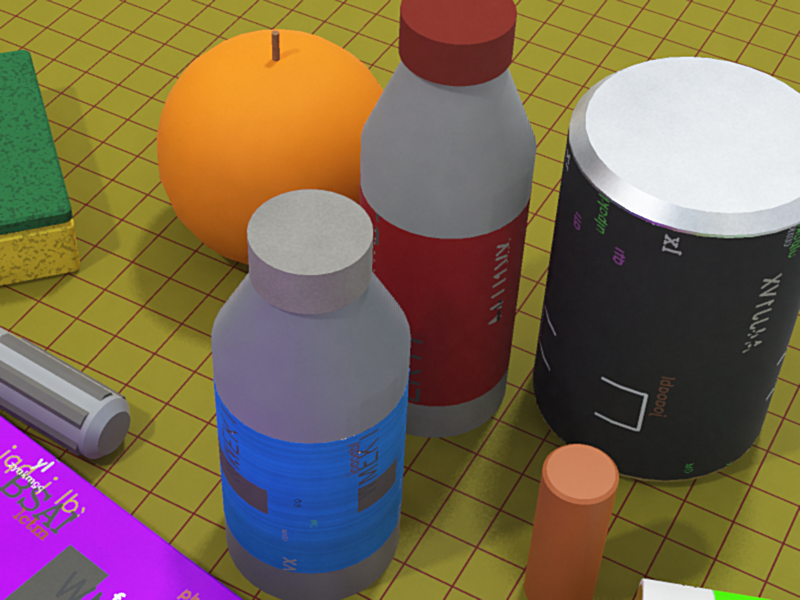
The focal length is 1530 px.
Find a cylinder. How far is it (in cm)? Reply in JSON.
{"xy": [570, 523], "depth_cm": 39.9}
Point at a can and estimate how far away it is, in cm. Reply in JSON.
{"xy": [672, 266], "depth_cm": 39.9}
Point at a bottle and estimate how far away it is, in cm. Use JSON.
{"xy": [311, 402], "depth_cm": 37.2}
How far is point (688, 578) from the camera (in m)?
0.442
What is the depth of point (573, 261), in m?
0.425
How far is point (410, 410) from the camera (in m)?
0.468
